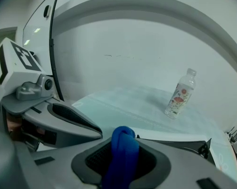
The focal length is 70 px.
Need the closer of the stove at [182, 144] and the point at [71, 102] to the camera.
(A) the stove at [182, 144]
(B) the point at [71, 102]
(A) the stove at [182, 144]
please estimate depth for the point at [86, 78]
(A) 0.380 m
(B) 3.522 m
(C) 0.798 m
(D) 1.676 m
(C) 0.798 m
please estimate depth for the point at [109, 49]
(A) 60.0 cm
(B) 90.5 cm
(A) 60.0 cm
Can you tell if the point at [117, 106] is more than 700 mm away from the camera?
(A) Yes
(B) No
(B) No
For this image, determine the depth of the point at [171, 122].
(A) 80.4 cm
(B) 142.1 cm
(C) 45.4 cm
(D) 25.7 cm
(D) 25.7 cm
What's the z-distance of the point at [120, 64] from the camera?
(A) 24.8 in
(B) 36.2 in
(A) 24.8 in
